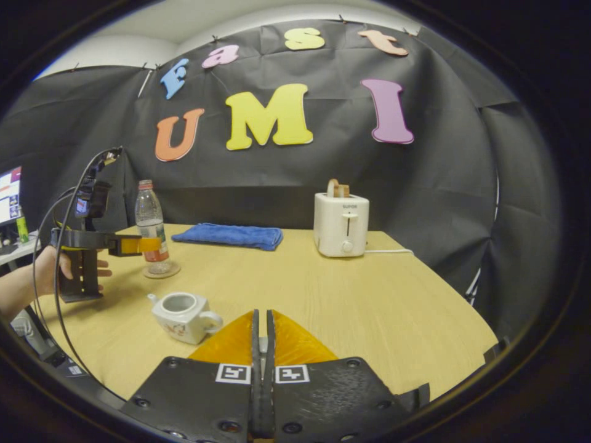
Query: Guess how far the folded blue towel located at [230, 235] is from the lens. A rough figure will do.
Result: 22in
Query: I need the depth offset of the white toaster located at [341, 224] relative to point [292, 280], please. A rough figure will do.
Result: 3in
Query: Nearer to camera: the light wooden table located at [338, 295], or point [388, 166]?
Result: the light wooden table located at [338, 295]
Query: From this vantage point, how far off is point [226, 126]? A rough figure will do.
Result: 27in
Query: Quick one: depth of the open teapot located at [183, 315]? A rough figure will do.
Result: 6in
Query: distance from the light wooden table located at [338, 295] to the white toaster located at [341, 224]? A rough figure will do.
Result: 8in
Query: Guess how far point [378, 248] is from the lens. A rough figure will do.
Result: 21in
